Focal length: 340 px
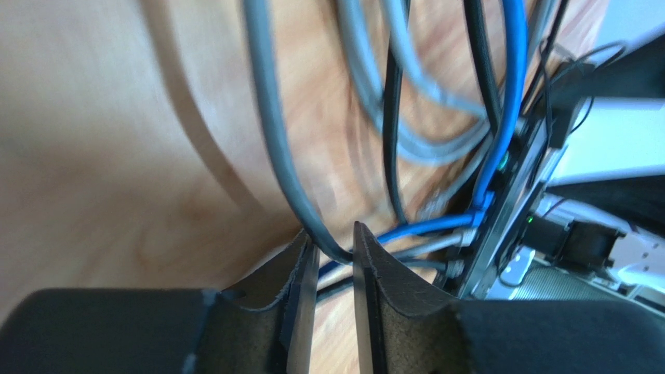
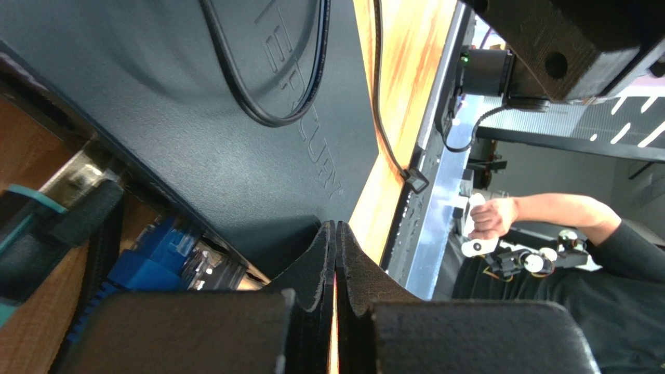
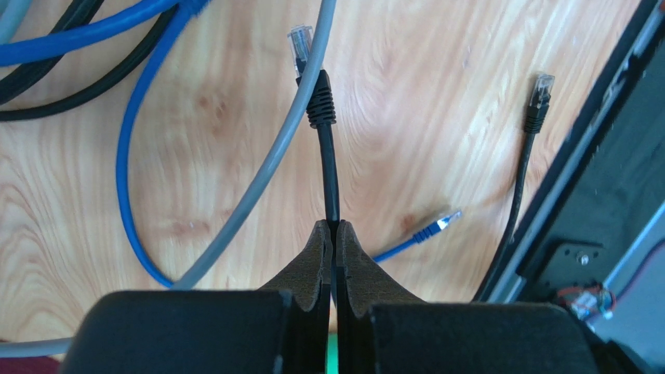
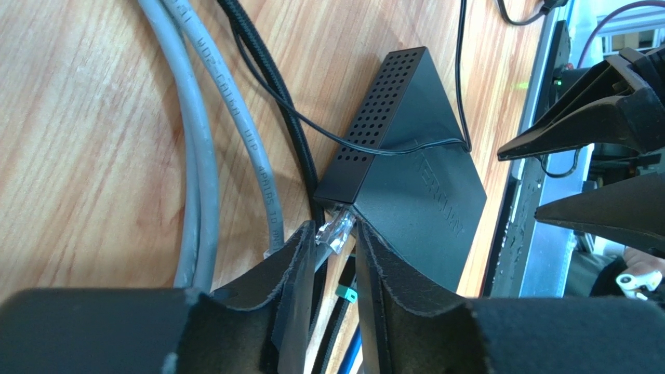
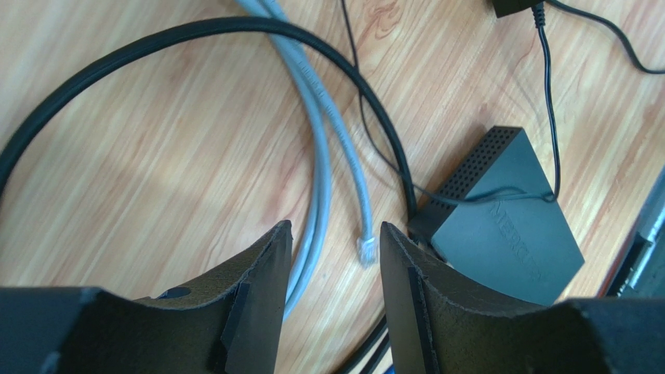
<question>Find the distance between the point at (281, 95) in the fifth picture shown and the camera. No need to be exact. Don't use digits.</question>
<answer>Nineteen centimetres.</answer>
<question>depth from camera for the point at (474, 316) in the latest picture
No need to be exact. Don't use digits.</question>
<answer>Five centimetres.</answer>
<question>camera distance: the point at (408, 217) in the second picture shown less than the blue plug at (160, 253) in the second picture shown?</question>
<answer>No.</answer>
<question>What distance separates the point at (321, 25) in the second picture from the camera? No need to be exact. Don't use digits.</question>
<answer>Eleven centimetres.</answer>
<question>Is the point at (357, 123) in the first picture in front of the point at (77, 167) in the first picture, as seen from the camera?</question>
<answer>No.</answer>
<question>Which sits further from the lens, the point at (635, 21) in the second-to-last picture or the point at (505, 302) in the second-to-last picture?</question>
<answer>The point at (635, 21) in the second-to-last picture.</answer>
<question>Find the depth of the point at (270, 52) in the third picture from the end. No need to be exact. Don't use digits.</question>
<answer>Twenty centimetres.</answer>
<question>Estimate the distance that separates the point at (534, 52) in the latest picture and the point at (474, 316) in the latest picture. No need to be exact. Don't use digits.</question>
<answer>Twenty-seven centimetres.</answer>
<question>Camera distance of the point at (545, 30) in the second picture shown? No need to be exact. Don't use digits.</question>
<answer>Nine centimetres.</answer>
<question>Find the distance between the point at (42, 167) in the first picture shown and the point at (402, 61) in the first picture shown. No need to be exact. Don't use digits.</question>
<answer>Twelve centimetres.</answer>
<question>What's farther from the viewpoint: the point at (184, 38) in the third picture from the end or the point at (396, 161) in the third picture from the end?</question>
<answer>The point at (396, 161) in the third picture from the end.</answer>
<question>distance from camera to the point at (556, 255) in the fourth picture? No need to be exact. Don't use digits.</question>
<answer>Sixty-eight centimetres.</answer>
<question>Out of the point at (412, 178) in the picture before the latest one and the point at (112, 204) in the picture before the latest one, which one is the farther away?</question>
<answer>The point at (412, 178) in the picture before the latest one.</answer>
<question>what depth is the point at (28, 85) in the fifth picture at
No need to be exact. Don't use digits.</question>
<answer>Fourteen centimetres.</answer>
